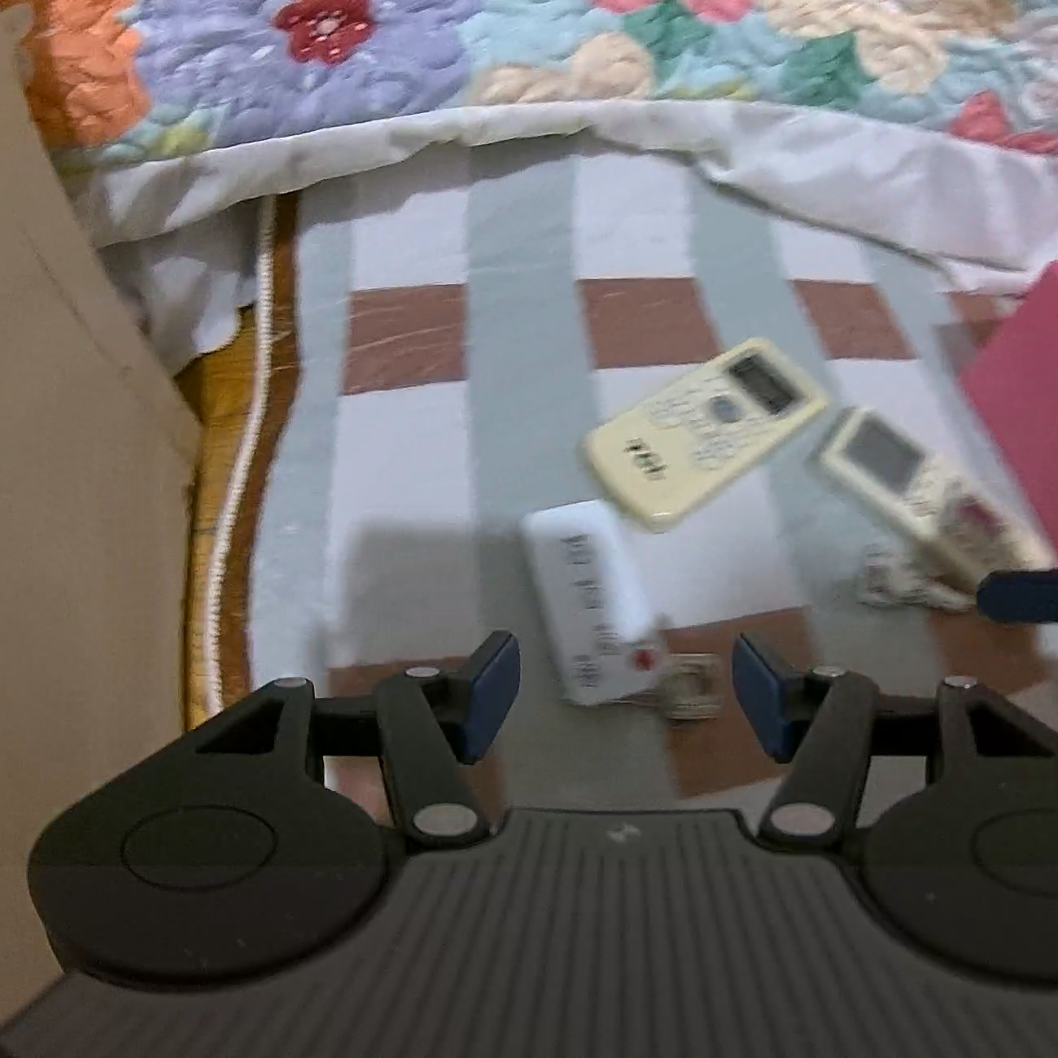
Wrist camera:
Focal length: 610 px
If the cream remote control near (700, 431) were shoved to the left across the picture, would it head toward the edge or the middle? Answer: The middle
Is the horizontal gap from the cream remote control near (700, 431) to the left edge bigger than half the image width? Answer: Yes
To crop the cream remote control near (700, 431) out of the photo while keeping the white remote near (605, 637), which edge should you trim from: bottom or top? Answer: Top
